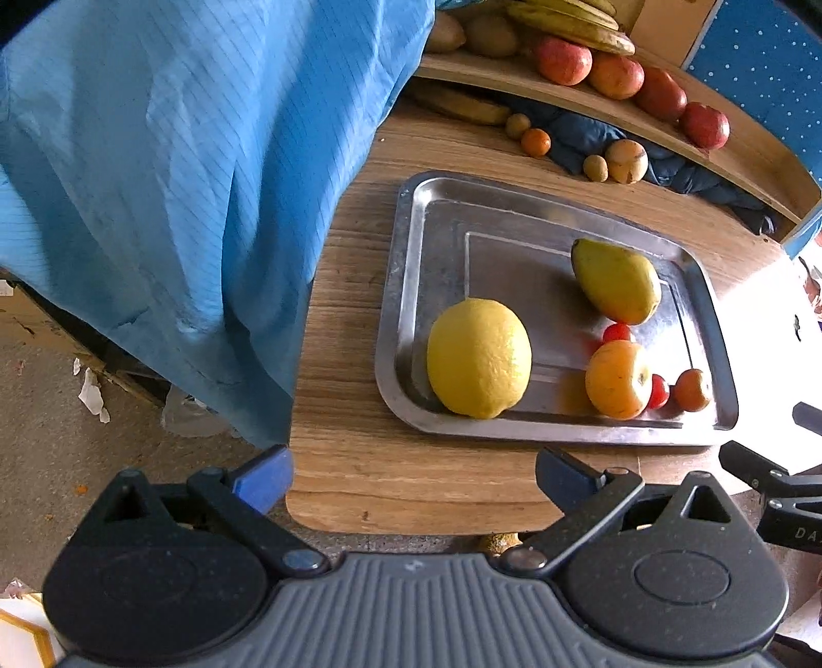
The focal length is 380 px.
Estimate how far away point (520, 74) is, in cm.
28.7
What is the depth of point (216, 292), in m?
0.215
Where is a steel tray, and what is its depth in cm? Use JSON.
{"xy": [405, 287], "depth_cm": 22.5}
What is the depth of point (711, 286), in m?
0.279
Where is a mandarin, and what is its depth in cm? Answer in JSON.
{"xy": [691, 390], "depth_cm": 21.5}
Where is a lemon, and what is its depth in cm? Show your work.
Location: (479, 358)
Opposite edges: (474, 419), (483, 298)
Apparent span = √((483 − 474)² + (419 − 298)²) = 121 px
Actual span ≈ 5.8 cm
Depth = focal length × actual span ÷ apparent span = 380 × 5.8 ÷ 121 = 18.2 cm
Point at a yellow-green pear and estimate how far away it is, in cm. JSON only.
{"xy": [615, 280], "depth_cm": 21.8}
